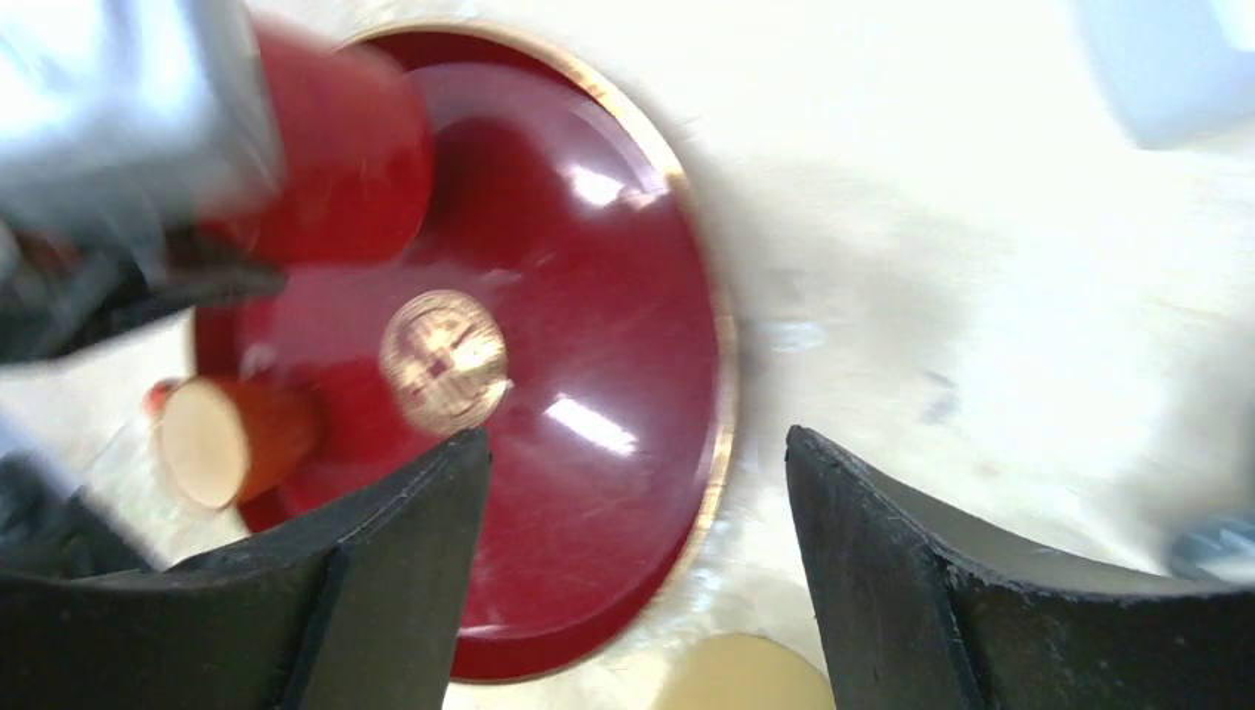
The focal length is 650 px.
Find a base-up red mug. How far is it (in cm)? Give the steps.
Pixel: (237, 429)
Endpoints: (228, 379), (248, 498)
Apparent span = sqrt((248 - 228)**2 + (498 - 379)**2) = 121 px
True span ~ 5.8 cm
Distance = focal length * true span / apparent span = 650 * 5.8 / 121 = 31.2 cm
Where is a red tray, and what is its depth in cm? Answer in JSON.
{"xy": [542, 324], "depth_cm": 29.0}
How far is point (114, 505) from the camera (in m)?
0.43
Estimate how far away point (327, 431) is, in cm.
34.5
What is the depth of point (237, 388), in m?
0.30
